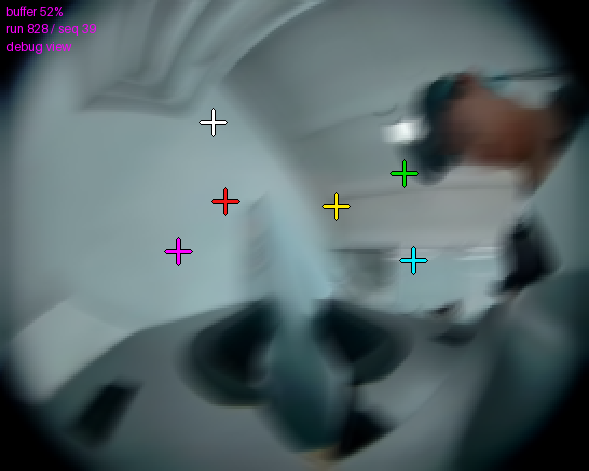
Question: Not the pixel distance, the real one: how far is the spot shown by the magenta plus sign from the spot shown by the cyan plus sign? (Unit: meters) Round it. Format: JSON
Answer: {"result_m": 2.4}

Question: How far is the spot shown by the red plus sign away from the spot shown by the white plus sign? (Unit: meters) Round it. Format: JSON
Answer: {"result_m": 0.5}

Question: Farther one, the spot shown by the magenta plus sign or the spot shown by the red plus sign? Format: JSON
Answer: {"result": "spot shown by the red plus sign"}

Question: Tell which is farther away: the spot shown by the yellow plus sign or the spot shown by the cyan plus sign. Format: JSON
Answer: {"result": "spot shown by the yellow plus sign"}

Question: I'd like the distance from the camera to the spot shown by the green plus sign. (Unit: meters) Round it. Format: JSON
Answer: {"result_m": 1.5}

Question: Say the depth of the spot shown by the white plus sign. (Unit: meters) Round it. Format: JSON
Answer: {"result_m": 0.6}

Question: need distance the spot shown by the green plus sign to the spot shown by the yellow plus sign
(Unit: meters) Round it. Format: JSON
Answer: {"result_m": 1.1}

